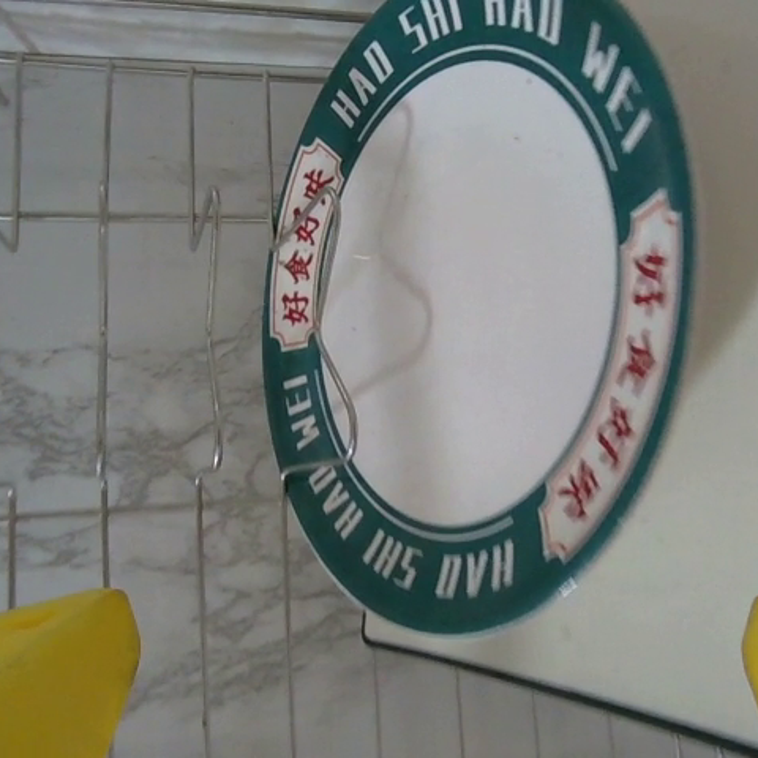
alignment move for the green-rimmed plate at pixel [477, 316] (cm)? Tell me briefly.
Move the gripper 0.9 centimeters right and 1.8 centimeters up.
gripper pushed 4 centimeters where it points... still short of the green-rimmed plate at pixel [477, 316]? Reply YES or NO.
YES
